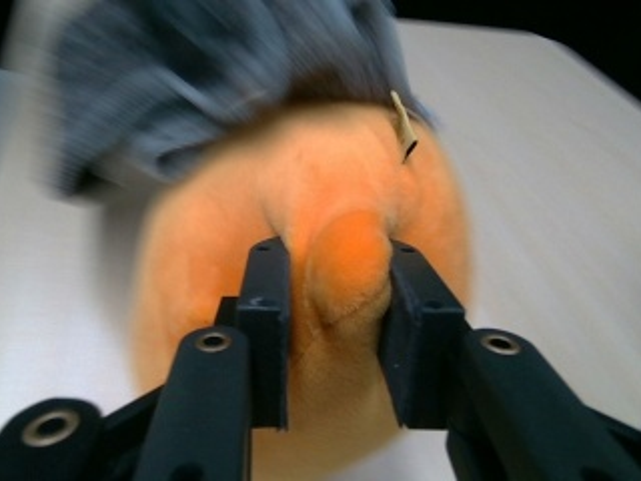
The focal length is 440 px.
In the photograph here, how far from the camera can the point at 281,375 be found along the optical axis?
7.0 cm

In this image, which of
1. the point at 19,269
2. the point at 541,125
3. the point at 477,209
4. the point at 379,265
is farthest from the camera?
the point at 541,125

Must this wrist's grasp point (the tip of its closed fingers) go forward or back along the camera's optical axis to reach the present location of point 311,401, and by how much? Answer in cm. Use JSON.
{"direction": "back", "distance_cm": 2.5}

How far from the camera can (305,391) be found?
86 millimetres

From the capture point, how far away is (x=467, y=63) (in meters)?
0.474

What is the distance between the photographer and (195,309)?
92 millimetres

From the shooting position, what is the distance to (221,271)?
0.093 m

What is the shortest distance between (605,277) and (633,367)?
65 millimetres

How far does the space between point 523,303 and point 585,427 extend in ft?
0.742

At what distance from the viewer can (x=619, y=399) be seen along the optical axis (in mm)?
229

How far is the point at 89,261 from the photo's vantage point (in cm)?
20.7

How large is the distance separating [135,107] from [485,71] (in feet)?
1.458

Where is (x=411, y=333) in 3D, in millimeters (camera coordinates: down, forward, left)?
(15, 73, -15)

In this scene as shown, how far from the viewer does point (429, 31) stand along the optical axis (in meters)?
0.515

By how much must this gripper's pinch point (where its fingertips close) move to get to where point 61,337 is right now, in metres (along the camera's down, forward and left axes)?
(0.035, 0.066, 0.112)

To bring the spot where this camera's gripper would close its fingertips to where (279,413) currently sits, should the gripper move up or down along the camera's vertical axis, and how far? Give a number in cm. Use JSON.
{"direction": "down", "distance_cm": 2.2}

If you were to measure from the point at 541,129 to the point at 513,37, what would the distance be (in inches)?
8.84

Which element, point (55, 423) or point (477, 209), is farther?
point (477, 209)

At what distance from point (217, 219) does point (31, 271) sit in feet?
0.500

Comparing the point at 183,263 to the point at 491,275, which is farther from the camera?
the point at 491,275

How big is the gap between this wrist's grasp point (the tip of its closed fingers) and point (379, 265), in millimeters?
30

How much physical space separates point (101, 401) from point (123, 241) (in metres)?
0.084

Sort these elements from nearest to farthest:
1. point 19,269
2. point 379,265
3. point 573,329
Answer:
point 379,265 → point 19,269 → point 573,329

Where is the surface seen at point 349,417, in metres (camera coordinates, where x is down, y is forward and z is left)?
(0.037, 0.091, -0.006)

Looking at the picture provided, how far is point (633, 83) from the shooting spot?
4.622 ft

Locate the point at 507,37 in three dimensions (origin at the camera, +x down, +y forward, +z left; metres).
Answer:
(-0.255, 0.561, -0.234)

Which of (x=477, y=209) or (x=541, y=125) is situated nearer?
(x=477, y=209)
